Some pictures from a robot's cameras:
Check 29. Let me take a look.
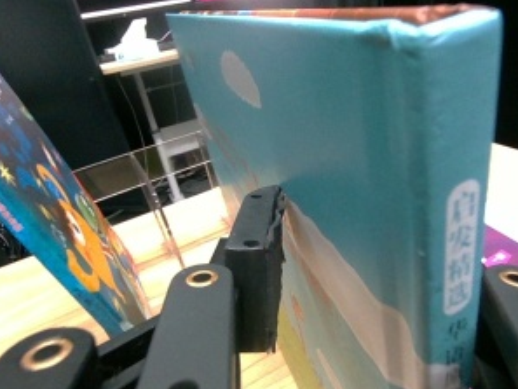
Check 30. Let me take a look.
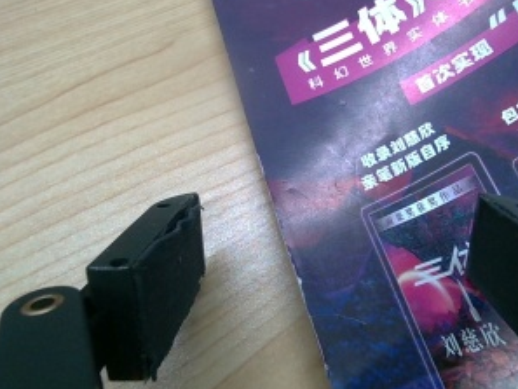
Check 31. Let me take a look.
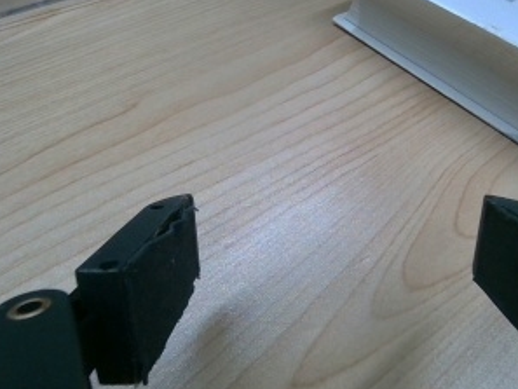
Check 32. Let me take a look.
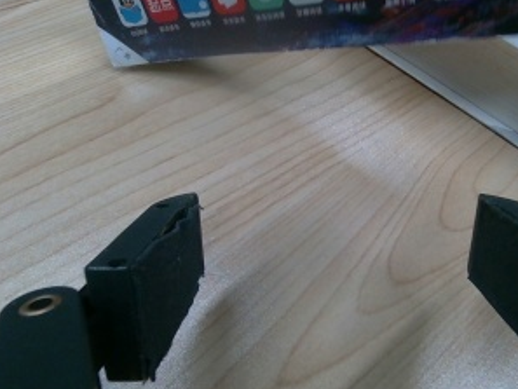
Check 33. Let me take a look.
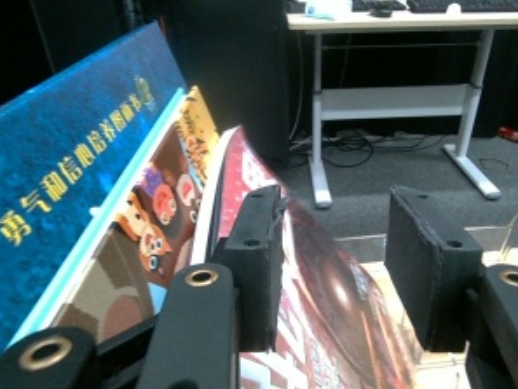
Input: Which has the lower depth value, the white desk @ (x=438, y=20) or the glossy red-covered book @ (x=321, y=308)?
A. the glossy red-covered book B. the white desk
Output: A. the glossy red-covered book
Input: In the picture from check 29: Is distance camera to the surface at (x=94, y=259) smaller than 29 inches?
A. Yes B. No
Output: A. Yes
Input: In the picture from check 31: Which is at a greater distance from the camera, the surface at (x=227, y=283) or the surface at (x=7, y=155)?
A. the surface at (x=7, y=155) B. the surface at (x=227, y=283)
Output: A. the surface at (x=7, y=155)
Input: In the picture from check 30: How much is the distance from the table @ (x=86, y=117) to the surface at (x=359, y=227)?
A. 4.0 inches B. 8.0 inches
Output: A. 4.0 inches
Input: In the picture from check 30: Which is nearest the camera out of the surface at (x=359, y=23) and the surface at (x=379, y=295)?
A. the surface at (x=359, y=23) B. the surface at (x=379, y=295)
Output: B. the surface at (x=379, y=295)
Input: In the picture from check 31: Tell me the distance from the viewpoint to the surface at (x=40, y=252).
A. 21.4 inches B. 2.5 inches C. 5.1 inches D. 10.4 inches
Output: C. 5.1 inches
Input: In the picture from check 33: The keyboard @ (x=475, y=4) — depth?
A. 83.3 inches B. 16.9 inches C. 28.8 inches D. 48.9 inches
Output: D. 48.9 inches
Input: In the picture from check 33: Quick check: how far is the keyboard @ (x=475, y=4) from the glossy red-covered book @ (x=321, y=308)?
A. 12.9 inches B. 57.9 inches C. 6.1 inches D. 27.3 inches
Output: B. 57.9 inches
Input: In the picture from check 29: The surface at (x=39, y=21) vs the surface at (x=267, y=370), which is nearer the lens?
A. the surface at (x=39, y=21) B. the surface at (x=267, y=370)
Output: B. the surface at (x=267, y=370)
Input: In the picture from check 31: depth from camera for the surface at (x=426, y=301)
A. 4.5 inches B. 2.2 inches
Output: A. 4.5 inches
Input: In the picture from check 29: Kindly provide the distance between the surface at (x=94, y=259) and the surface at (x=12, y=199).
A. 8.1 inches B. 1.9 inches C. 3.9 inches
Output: C. 3.9 inches
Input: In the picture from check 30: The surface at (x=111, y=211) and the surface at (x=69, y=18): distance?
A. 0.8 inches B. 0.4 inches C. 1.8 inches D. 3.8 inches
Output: D. 3.8 inches
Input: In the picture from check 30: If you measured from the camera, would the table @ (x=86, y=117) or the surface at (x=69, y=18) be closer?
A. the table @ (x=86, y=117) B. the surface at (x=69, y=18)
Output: A. the table @ (x=86, y=117)
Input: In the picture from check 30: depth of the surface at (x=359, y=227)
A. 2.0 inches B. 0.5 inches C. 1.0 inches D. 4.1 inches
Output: D. 4.1 inches
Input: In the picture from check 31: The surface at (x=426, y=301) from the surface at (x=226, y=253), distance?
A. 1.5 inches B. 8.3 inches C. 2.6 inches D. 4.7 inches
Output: C. 2.6 inches
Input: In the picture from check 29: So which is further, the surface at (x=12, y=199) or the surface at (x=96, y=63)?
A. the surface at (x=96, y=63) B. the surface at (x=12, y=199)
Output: A. the surface at (x=96, y=63)
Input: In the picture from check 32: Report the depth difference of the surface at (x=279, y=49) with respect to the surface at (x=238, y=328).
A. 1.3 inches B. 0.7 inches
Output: A. 1.3 inches
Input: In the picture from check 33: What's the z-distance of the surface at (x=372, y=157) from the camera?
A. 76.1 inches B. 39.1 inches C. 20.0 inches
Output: A. 76.1 inches
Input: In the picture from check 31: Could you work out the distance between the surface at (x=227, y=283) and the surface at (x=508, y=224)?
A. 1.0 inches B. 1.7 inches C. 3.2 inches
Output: C. 3.2 inches
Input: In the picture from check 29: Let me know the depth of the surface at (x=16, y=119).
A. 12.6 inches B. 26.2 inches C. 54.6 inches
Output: A. 12.6 inches
